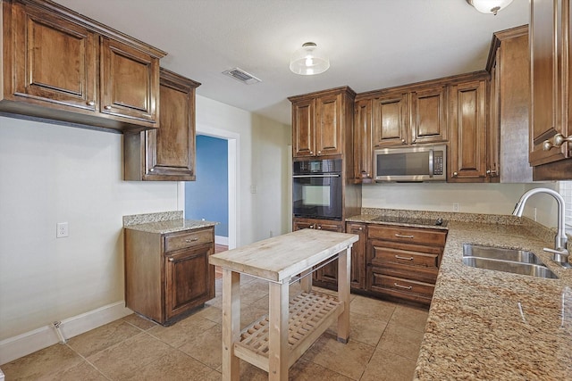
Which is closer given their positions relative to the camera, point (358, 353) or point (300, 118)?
point (358, 353)

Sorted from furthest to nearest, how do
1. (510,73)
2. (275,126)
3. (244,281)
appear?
(275,126)
(244,281)
(510,73)

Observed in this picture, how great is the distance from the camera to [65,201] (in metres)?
2.37

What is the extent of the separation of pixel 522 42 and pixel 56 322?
4.26 m

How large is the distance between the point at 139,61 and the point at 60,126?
88cm

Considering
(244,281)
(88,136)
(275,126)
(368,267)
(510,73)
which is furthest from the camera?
(275,126)

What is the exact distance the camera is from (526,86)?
1990mm

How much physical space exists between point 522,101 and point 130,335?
3.64 m

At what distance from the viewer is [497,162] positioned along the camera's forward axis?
2457 mm

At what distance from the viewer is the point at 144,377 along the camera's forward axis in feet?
6.16

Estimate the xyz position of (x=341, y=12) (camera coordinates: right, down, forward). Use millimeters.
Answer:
(376, -1197, 1850)

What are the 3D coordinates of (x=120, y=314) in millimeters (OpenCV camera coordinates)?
(-1639, 1228, 2717)

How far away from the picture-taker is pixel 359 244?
3.24 metres

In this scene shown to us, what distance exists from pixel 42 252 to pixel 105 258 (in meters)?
0.49

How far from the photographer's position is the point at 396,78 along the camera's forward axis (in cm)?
296

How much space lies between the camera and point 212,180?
5.88 m

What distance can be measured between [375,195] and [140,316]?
3112 millimetres

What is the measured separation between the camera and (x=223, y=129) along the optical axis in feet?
12.6

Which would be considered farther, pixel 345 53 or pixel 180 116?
pixel 180 116

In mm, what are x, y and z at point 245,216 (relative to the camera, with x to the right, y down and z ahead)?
(-622, 397, 4207)

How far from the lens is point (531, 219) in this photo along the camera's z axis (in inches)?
103

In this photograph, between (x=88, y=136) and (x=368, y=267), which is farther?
(x=368, y=267)

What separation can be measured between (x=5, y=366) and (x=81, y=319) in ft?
1.70
